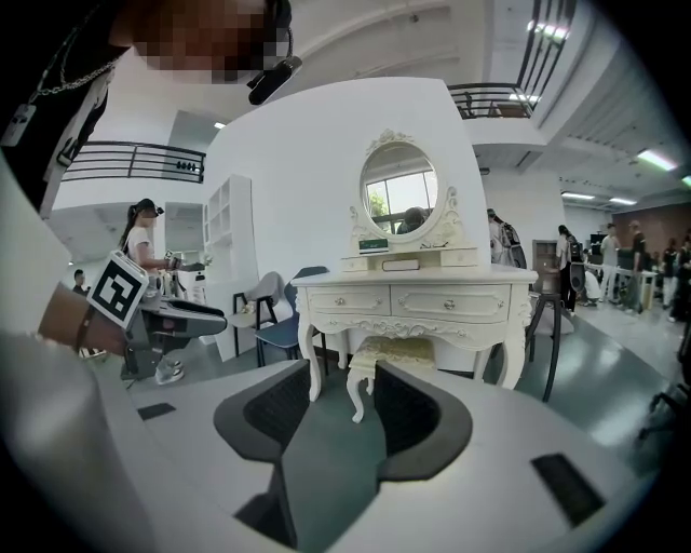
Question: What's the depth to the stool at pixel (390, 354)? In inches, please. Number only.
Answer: 26

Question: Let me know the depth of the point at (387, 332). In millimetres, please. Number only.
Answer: 605

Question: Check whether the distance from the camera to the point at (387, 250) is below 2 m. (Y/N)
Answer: Y

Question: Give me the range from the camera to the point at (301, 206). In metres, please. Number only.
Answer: 1.22

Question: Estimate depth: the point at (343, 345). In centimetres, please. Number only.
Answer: 121

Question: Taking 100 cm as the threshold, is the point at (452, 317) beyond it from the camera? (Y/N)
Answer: N

